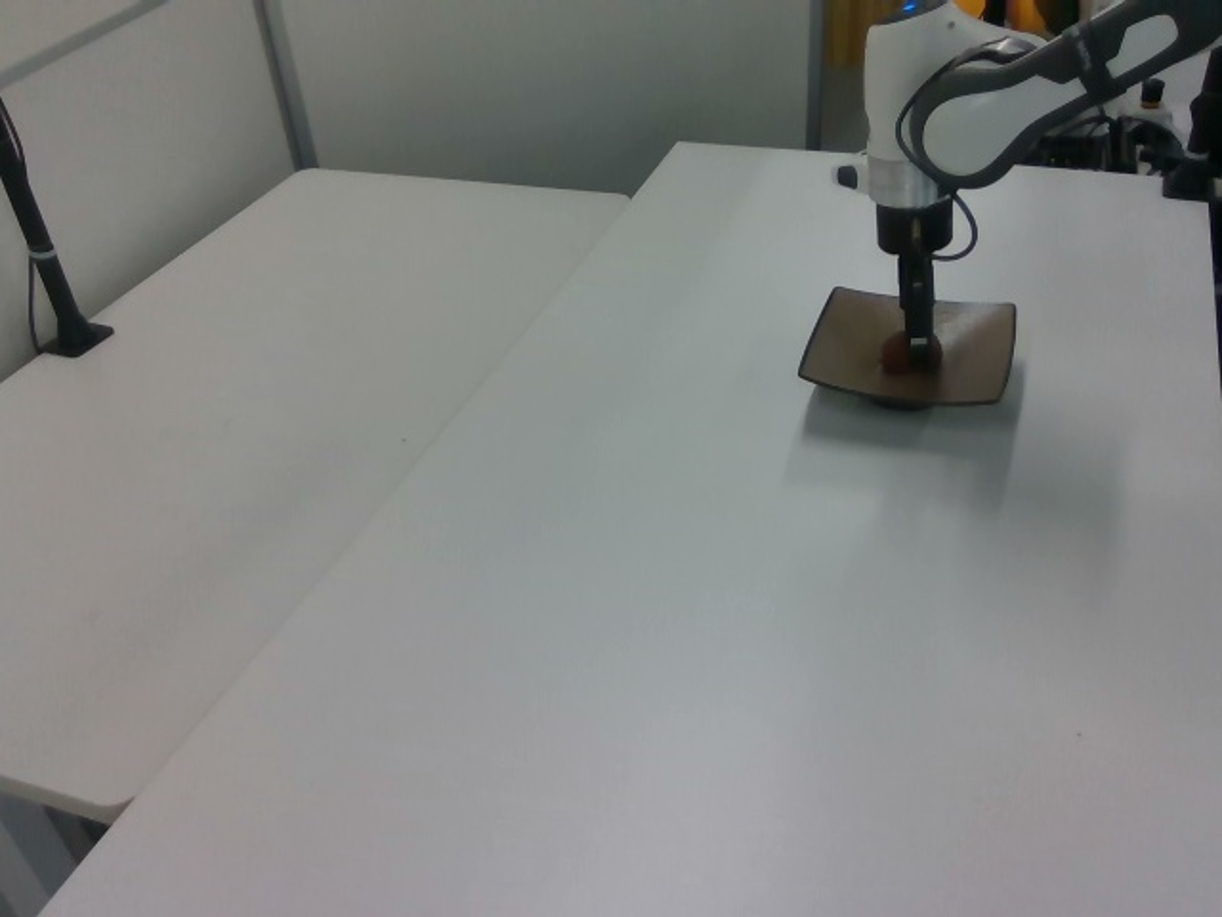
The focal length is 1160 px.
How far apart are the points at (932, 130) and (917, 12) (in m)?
0.14
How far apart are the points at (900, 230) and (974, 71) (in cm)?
20.3
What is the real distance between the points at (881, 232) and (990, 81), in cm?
24.2
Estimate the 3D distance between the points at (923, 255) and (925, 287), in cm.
3.6
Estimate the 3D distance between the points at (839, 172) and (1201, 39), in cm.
38.2
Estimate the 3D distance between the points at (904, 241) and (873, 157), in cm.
9.0
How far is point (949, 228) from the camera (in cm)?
117.1
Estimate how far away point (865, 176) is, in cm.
116.0
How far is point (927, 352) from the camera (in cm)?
121.7
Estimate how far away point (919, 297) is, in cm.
116.2
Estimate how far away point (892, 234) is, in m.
1.17
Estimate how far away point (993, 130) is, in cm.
96.9
